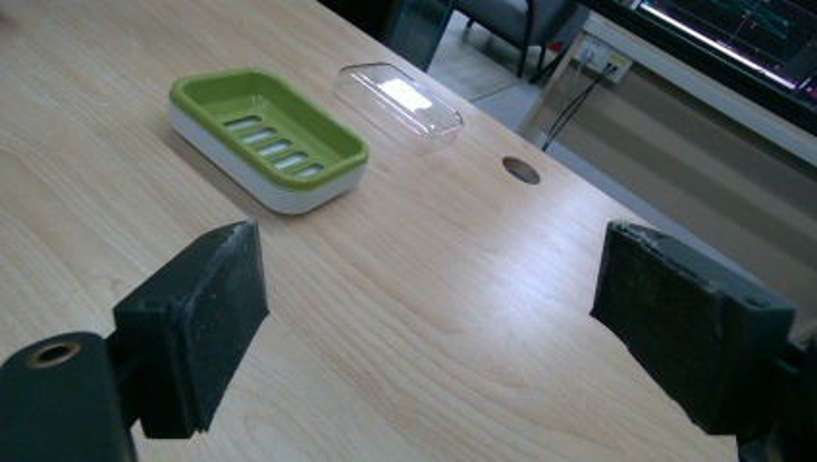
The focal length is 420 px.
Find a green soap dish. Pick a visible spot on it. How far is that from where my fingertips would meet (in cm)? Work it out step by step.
Where the fingertips would meet: pixel (440, 255), depth ≈ 11.2 cm
Green soap dish: pixel (293, 156), depth ≈ 31.9 cm
Forward = object depth - fingertip depth = 31.9 - 11.2 = 20.7 cm
Right of the fingertips ≈ -9.6 cm
Down from the fingertips ≈ -6.3 cm
Straight-line distance = √(forward² + right² + down²) = √(20.7² + (-9.6)² + (-6.3)²) = 23.7 cm
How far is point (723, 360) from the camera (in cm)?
6.5
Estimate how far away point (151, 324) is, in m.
0.061
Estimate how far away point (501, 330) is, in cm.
28.2
